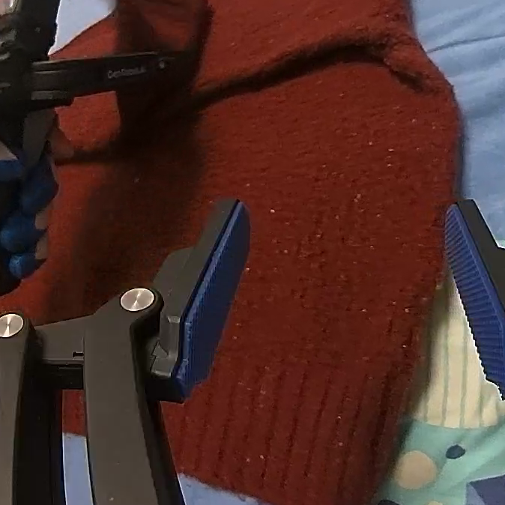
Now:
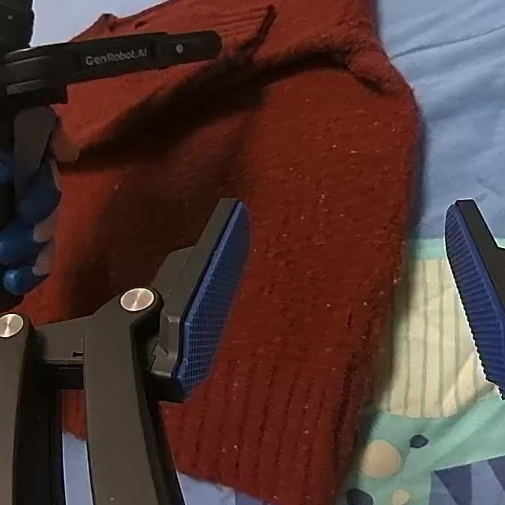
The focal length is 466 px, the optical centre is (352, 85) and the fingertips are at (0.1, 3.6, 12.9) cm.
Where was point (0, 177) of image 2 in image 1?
[16, 173]
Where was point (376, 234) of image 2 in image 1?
[417, 237]
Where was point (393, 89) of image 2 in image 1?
[433, 85]
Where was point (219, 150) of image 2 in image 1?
[245, 146]
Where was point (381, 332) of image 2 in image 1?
[422, 339]
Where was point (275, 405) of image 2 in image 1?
[305, 414]
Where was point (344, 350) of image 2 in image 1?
[382, 358]
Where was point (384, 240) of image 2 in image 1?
[426, 244]
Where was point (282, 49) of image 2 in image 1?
[314, 41]
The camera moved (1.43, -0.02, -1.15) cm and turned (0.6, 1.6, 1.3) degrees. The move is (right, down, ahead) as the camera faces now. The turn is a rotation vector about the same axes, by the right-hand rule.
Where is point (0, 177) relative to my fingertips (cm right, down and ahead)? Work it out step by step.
In image 1: (16, 173)
Lens distortion: too large to triangulate
Depth by eye: about 16.9 cm
Right of the camera: about -16.6 cm
Down from the camera: about 4.4 cm
From the fingertips = (right, down, depth) - fingertips = (-16.6, 4.4, 16.9) - (0.1, 3.6, 12.9) = (-16.7, 0.8, 4.0) cm
Would the fingertips close on that exact spot? no
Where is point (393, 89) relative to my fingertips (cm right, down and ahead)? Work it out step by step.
In image 1: (433, 85)
Lens distortion: small
Corrected for the turn = (433, 85) rotated by (-0.6, -1.6, -1.3) degrees = (420, 88)
Disparity in x = 420 - 393 = 27 px
Pixels from centre = 420 - 352 = 68 px
Depth = (focal length * move right - pixels from centre * move ahead) / disparity = (466 * 1.43 - 68 * (-1.15)) / 27 = (666.38 - (-78.2)) / 27 = 744.58 / 27 = 27.6 cm
Right of the camera = (x - centre x) * depth / focal length = (393 - 352) * 27.6 / 466 = 2.4 cm
Down from the camera = (y - centre y) * depth / focal length = (89 - 85) * 27.6 / 466 = 0.2 cm
From the fingertips = (right, down, depth) - fingertips = (2.4, 0.2, 27.6) - (0.1, 3.6, 12.9) = (2.3, -3.4, 14.7) cm
Would the fingertips close on that exact spot? no
